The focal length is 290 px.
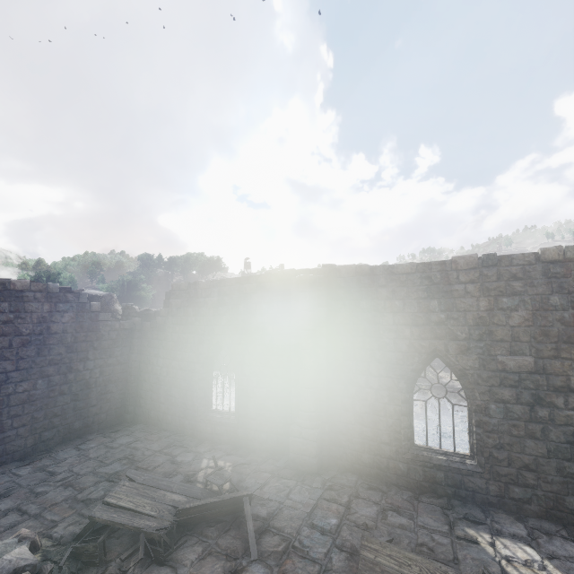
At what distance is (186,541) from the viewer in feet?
21.6

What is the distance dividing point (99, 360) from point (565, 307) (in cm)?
1709

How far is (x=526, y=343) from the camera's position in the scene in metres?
7.77

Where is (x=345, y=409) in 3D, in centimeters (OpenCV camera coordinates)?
(200, 418, 979)

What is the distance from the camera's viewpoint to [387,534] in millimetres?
6832

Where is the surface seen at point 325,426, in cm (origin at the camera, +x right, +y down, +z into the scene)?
(129, 473, 974)

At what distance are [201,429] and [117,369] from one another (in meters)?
5.20

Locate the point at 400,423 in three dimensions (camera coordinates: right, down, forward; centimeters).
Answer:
(354, 426, 895)

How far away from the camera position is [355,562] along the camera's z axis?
6066 mm

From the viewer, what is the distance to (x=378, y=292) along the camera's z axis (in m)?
9.62

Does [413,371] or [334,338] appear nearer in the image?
[413,371]

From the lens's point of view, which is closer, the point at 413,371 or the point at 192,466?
the point at 413,371

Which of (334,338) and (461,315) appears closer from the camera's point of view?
(461,315)

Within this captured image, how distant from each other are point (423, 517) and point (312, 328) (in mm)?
5830

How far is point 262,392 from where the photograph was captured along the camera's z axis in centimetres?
1121

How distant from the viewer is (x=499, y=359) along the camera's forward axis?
7945mm

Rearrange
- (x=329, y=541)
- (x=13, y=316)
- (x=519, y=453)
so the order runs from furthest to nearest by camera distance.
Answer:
(x=13, y=316) > (x=519, y=453) > (x=329, y=541)

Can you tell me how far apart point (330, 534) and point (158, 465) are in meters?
6.62

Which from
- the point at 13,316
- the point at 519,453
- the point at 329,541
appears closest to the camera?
the point at 329,541

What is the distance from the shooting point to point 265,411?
11.1 metres

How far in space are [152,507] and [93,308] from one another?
9.16 m

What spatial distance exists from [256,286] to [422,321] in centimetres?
625

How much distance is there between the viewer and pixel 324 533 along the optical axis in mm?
6871
